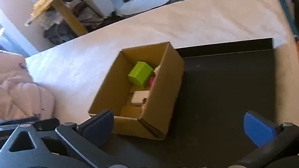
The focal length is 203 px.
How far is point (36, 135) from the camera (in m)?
0.068
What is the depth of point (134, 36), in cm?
71.8
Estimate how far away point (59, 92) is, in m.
0.711
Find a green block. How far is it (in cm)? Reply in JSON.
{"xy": [140, 73], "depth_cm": 47.9}
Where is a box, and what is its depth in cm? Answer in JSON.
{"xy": [156, 101], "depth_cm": 36.7}
